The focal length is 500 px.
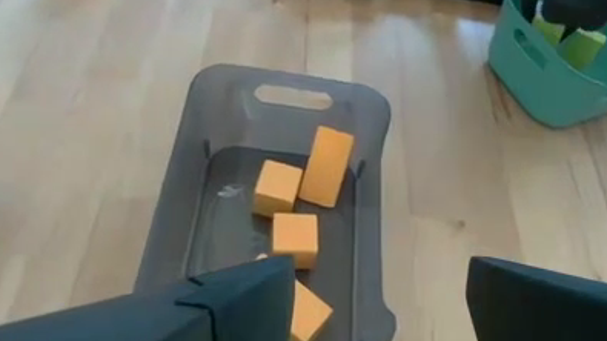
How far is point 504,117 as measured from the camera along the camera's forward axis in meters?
0.493

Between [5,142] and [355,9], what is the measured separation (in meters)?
0.369

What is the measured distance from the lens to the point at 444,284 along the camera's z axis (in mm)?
375

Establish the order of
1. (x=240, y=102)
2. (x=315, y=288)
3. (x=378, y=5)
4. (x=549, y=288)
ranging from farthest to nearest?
1. (x=378, y=5)
2. (x=240, y=102)
3. (x=315, y=288)
4. (x=549, y=288)

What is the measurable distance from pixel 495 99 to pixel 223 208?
1.003ft

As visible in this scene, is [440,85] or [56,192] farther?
[440,85]

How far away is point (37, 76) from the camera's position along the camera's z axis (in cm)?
45.4

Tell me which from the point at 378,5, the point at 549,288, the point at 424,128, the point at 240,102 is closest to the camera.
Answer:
the point at 549,288

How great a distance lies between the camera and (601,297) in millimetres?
64

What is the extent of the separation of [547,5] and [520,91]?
0.420 feet

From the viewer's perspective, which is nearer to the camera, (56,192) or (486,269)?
(486,269)

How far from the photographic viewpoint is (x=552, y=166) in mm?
463

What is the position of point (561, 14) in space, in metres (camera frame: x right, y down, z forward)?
(0.201, -0.121, 0.376)

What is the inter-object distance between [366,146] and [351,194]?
0.141 feet

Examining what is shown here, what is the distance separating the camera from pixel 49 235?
1.196 feet

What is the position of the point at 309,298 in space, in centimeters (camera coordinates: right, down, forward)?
(0.5, 8.3, 31.7)

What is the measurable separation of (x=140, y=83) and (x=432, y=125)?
10.75 inches

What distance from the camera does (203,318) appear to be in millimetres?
61

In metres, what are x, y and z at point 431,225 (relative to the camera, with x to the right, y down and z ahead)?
(0.107, 0.046, 0.407)

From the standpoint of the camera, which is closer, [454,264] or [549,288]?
[549,288]

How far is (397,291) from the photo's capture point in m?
0.368

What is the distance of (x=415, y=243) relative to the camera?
39.5 cm

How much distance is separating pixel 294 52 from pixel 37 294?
1.029 feet
